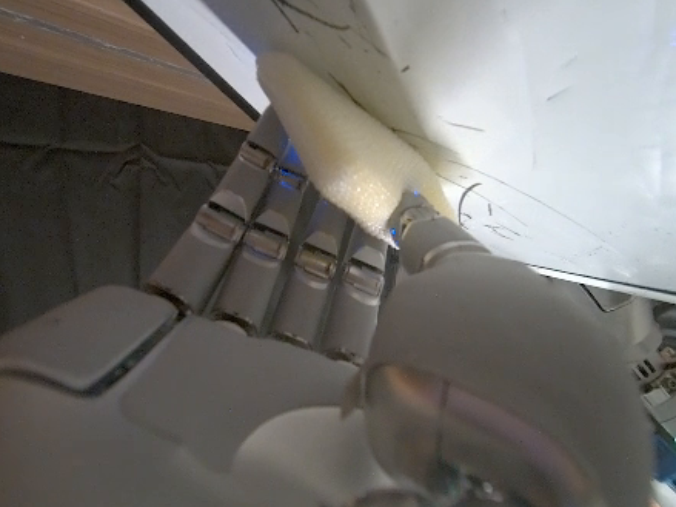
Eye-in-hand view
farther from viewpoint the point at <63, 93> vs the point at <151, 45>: the point at <63, 93>
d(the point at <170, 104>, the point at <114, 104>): 10 cm
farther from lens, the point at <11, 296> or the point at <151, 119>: the point at <151, 119>
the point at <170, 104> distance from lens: 50 cm
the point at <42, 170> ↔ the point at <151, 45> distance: 34 cm
